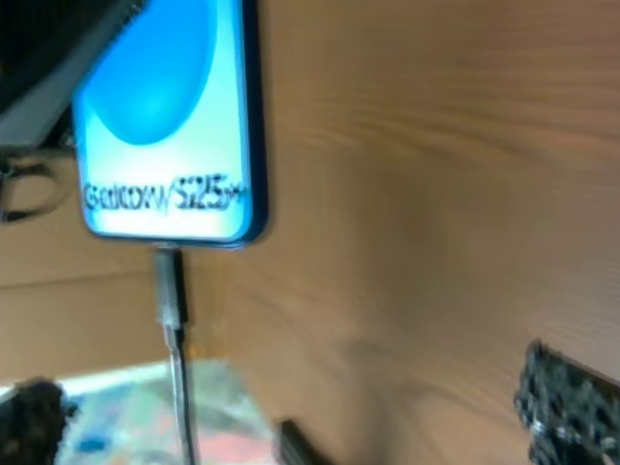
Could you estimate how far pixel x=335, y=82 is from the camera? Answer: 48.3 cm
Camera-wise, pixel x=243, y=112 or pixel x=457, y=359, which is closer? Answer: Pixel x=243, y=112
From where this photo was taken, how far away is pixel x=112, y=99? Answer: 13.3 cm
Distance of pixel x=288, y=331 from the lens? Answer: 63.8 cm
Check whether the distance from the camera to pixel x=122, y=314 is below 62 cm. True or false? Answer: False
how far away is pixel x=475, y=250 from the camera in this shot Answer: 33.8 cm
